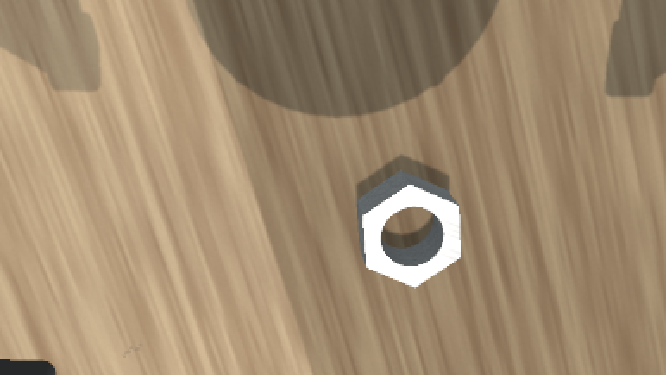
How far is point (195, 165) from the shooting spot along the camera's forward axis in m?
0.193

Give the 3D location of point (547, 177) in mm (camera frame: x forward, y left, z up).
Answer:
(202, -45, 2)

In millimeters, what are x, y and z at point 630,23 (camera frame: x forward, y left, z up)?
(194, -59, 32)

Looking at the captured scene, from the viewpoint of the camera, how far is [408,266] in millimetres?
194

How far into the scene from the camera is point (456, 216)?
19.2 centimetres

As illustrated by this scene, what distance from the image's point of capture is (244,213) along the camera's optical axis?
0.198m

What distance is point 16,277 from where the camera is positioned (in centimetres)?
19.6

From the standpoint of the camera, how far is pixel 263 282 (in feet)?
0.665

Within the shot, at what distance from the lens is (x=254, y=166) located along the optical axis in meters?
0.195

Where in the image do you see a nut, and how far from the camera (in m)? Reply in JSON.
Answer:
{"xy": [421, 253], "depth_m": 0.199}

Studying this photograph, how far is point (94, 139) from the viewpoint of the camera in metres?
0.189
